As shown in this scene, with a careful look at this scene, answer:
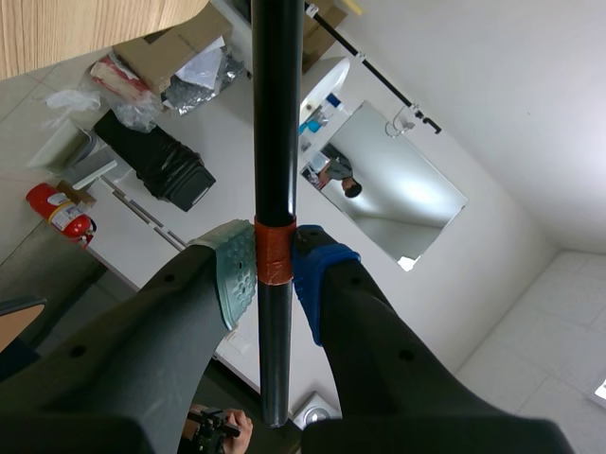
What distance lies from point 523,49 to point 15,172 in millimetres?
2181

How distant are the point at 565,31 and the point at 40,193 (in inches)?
91.66

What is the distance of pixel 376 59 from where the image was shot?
7.190 feet

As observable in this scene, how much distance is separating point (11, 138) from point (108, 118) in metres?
0.48

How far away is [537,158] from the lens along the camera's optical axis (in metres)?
1.85

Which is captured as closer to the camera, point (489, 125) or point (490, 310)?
point (489, 125)

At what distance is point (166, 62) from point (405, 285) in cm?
180.0

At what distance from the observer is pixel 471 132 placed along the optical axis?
2105 mm

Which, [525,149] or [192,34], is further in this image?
[525,149]

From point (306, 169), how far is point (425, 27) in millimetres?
963

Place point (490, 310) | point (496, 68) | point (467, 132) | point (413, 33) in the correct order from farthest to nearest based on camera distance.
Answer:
point (490, 310), point (467, 132), point (413, 33), point (496, 68)

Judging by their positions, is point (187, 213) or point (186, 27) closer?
point (186, 27)

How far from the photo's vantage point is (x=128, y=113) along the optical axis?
1.74 meters

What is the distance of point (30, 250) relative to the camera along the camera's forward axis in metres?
2.25

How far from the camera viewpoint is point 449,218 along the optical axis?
91.92 inches

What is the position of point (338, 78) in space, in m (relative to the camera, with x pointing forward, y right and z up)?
(2.008, 0.161, 0.799)

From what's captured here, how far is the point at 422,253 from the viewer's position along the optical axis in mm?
2328

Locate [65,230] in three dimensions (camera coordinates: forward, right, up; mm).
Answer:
(1872, -1242, -28)

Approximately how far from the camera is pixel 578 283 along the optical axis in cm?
209.3

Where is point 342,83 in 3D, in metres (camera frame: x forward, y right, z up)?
(2.158, 0.195, 0.826)

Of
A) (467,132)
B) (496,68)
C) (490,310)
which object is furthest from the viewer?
(490,310)

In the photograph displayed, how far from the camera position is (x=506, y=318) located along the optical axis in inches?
93.75

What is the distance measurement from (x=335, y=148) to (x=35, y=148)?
4.971 feet
